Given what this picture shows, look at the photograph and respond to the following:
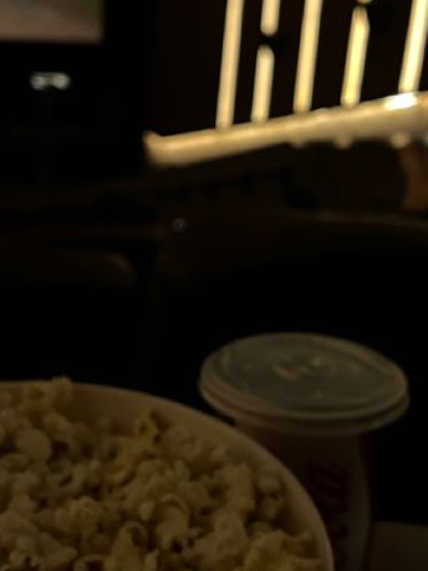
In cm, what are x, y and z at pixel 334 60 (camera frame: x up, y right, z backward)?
(101, 54, -409)

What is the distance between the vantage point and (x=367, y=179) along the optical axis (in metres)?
2.37

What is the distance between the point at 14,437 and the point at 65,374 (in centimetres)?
30

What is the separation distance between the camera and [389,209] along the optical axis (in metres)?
2.22

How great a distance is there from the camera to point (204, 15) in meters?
4.90

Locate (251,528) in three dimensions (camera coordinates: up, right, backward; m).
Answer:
(-0.14, 0.02, -0.54)

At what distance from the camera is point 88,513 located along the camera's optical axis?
54 cm

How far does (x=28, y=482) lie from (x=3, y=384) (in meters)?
0.10

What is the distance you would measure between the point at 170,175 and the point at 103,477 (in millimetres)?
3261

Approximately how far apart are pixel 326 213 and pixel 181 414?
0.63 m

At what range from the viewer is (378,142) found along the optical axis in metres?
2.45

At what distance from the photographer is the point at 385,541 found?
71 cm

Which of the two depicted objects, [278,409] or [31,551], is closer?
[31,551]

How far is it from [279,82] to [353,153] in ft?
6.90

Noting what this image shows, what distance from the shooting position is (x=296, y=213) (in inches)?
45.9

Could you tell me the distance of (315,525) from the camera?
20.7 inches

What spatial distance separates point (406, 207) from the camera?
7.31 ft

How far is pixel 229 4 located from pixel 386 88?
134 centimetres

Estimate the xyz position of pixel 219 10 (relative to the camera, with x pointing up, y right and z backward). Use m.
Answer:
(1.44, 0.03, -4.82)
